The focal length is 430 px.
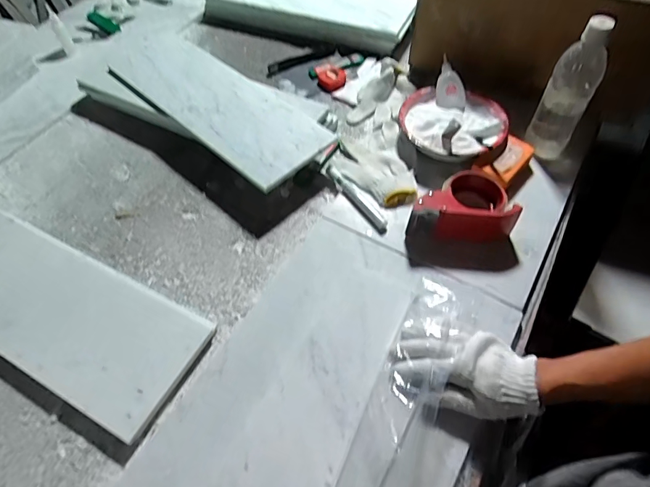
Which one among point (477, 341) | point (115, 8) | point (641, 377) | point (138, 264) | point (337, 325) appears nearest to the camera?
point (641, 377)

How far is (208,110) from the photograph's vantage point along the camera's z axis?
0.740 meters

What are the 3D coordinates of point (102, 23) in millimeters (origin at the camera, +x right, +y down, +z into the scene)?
(-522, -514, 1016)

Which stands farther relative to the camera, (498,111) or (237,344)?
(498,111)

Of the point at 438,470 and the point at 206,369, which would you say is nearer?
the point at 438,470

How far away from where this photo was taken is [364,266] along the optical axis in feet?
1.952

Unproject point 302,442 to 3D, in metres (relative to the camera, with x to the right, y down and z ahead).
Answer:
(-0.024, 0.216, 0.470)

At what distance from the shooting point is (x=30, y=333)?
556mm

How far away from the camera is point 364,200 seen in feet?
2.178

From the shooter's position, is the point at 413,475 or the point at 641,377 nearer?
the point at 641,377

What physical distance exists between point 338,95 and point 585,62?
1.347 ft

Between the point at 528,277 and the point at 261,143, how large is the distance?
43.4 centimetres

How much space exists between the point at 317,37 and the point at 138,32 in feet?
1.422

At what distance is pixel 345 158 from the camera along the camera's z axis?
73.3cm

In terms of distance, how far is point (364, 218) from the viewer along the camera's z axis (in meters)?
0.649

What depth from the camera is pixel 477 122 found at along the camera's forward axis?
0.701 m

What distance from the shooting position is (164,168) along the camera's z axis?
2.459 feet

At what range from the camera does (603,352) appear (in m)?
0.430

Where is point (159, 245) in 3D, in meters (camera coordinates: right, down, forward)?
(-0.250, 0.002, 0.657)

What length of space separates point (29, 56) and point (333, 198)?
2.365 feet

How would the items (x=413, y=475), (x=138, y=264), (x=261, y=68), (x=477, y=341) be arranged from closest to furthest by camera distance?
(x=413, y=475) < (x=477, y=341) < (x=138, y=264) < (x=261, y=68)

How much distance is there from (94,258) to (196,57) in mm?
442

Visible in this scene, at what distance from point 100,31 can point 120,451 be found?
944mm
